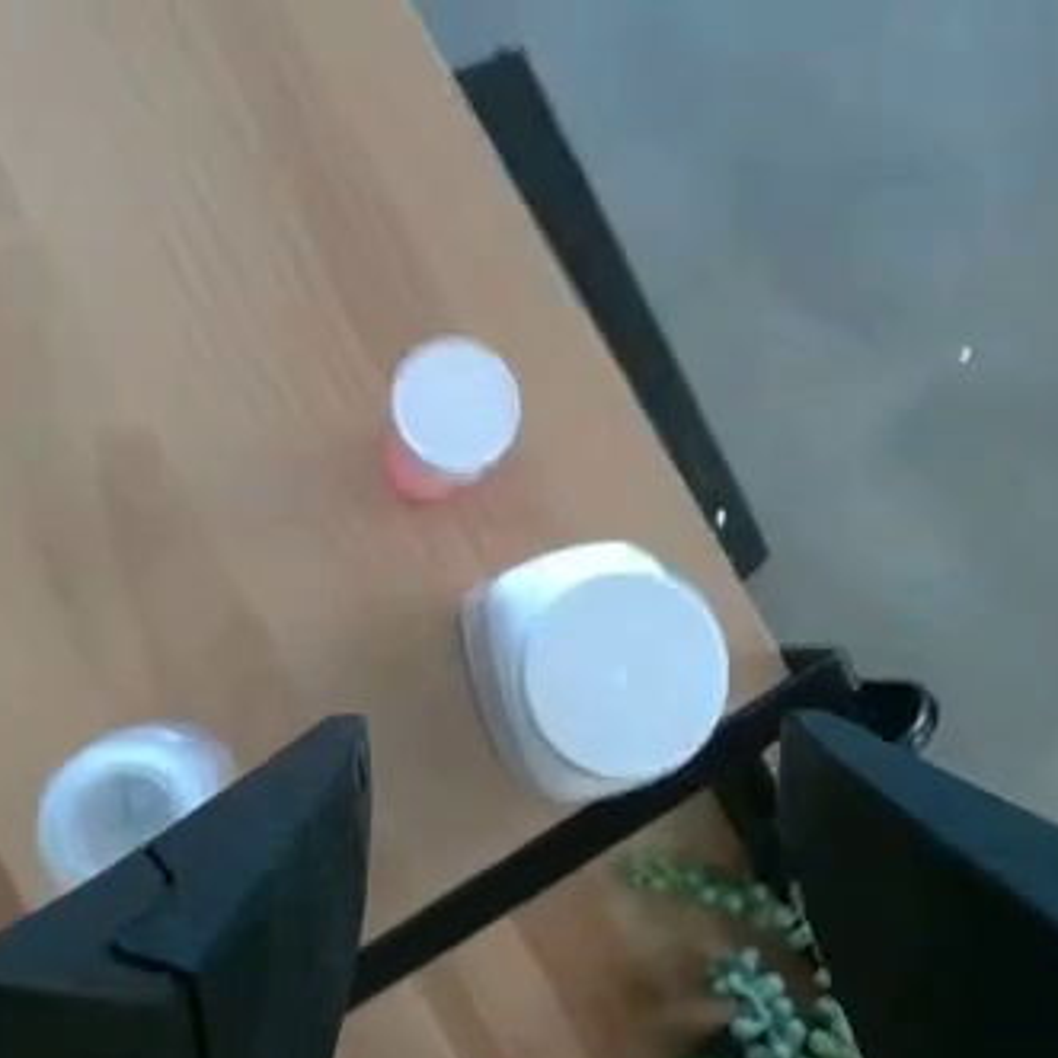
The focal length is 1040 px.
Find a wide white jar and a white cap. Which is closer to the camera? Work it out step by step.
Wide white jar: pixel (592, 669), depth ≈ 18.4 cm
White cap: pixel (449, 417), depth ≈ 20.9 cm
Depths: 18.4 < 20.9
Closer: wide white jar
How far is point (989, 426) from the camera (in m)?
1.38
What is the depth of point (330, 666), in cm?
26.2
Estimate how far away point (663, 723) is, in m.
0.18
